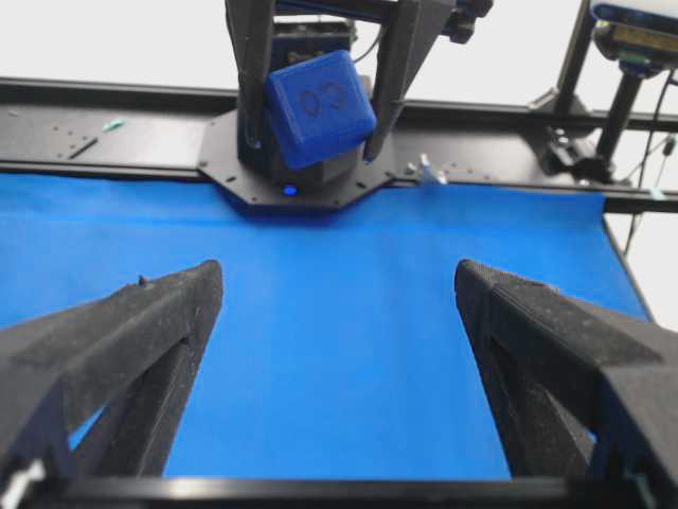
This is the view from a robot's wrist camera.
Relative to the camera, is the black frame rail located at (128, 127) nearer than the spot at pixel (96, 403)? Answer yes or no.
No.

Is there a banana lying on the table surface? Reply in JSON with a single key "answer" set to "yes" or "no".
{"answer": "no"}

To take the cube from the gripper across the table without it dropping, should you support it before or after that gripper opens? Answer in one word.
Before

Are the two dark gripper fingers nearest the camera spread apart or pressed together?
spread apart

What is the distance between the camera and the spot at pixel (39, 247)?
~58.3 cm.

